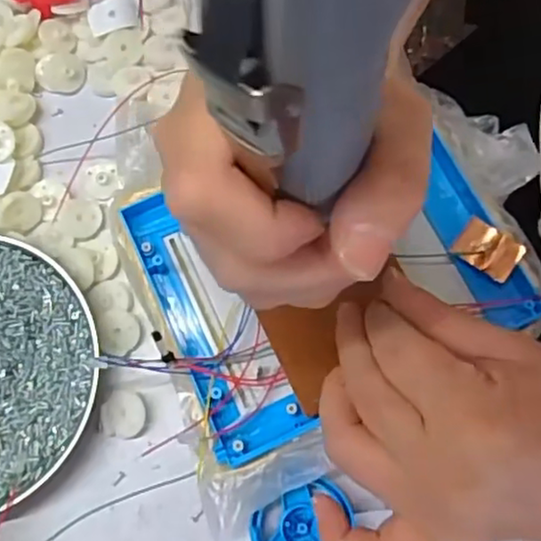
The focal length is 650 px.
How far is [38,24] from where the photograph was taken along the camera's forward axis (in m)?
0.378

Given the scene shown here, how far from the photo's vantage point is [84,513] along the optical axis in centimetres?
32.6

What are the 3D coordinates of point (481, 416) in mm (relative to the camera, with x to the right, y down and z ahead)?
(70, 48, 232)

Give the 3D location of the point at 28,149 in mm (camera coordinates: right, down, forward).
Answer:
(-142, -72, 363)

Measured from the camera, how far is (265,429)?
30.4 centimetres

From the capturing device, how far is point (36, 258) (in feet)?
1.098

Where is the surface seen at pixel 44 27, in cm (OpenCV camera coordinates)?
(-13.9, -15.0, 37.8)

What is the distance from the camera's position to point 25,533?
32.2cm

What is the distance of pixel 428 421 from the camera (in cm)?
24.0

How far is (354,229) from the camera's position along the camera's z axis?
17.4 cm

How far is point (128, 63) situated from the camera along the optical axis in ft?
1.248

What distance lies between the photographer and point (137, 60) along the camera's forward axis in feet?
1.249
